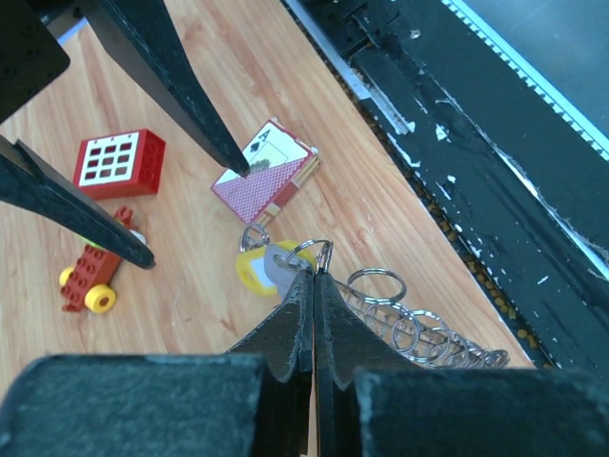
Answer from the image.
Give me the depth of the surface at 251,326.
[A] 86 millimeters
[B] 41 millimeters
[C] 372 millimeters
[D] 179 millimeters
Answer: C
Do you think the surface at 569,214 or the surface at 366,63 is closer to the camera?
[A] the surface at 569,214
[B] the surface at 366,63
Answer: A
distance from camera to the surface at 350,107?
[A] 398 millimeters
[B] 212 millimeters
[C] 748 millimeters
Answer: A
